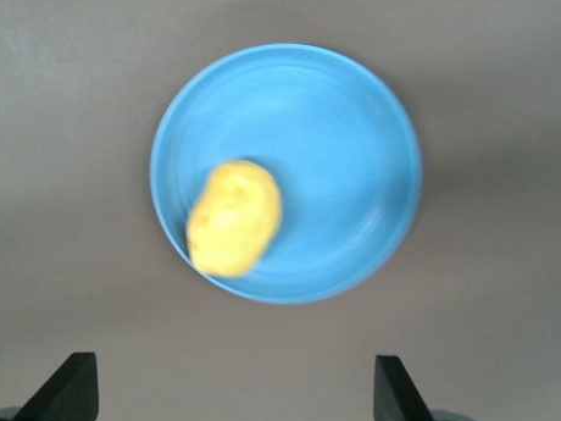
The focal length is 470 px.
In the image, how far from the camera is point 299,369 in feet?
1.394

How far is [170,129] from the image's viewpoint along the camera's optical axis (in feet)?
1.130

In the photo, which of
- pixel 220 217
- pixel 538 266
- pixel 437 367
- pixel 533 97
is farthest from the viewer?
pixel 437 367

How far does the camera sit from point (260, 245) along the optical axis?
347 millimetres

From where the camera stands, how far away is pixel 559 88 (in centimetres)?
35.6

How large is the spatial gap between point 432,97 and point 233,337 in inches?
10.13

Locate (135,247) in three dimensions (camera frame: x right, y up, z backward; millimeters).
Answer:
(-119, -30, -388)

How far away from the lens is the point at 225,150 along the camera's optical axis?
1.190 feet

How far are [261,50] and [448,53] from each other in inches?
5.49

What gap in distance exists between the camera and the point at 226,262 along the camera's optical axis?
346 millimetres

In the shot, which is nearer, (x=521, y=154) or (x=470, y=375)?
(x=521, y=154)

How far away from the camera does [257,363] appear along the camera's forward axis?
422 millimetres

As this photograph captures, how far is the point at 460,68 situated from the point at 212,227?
21.8cm

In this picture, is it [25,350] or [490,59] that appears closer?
[490,59]

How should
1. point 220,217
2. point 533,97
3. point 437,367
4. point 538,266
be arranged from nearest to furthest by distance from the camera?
point 220,217, point 533,97, point 538,266, point 437,367

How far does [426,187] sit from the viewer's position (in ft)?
1.238

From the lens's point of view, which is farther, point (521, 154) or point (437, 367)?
point (437, 367)

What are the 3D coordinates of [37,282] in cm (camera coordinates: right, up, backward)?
(-20.6, -6.1, -39.5)

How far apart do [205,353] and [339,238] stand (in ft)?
0.516

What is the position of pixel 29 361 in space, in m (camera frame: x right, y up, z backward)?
(-0.223, -0.135, -0.418)

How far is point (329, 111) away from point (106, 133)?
0.565 feet

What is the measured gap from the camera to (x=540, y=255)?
39.7cm

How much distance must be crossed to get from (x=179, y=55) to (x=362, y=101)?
5.50 inches
